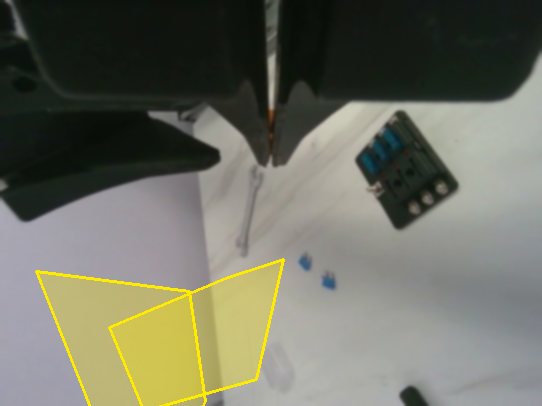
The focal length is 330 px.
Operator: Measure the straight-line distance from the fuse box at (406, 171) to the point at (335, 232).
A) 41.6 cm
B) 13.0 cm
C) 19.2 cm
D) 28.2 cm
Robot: B
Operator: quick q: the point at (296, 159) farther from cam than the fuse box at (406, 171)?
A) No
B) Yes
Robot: B
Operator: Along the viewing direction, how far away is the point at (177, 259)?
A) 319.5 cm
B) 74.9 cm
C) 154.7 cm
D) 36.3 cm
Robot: B
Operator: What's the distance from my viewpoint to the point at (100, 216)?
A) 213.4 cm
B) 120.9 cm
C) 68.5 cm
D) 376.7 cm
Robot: C
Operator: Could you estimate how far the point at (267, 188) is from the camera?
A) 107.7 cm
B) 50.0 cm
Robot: B
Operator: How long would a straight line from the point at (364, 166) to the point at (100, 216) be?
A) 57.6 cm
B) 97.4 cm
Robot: A
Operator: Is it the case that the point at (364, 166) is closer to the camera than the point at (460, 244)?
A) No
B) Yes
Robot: A
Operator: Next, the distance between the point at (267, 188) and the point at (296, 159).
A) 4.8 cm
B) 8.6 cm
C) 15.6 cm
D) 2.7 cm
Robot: B
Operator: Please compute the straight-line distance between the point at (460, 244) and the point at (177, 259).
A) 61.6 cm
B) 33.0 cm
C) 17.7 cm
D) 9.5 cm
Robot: A
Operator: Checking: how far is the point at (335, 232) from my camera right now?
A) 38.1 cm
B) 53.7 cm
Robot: A
